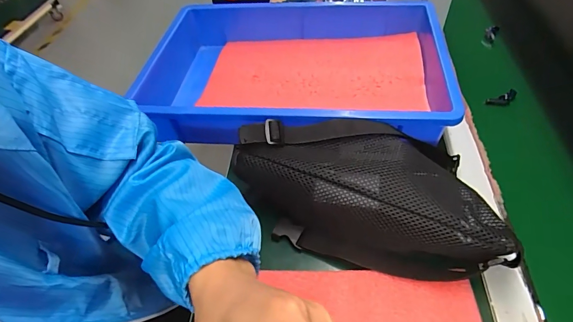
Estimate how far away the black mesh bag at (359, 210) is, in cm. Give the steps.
Edge pixels: (232, 157), (519, 243)
Real size ≈ 32.9 cm
Size in the image = √((519 − 232)² + (243 − 157)²) = 300 px
Focal length ≈ 350 px
Depth = focal length × real size / size in the image = 350 × 32.9 / 300 = 38.4 cm
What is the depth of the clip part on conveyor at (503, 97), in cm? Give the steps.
Edge pixels: (486, 104), (516, 91)
Real size ≈ 5.1 cm
Size in the image = √((516 − 486)² + (104 − 91)²) = 33 px
Depth = focal length × real size / size in the image = 350 × 5.1 / 33 = 54.1 cm
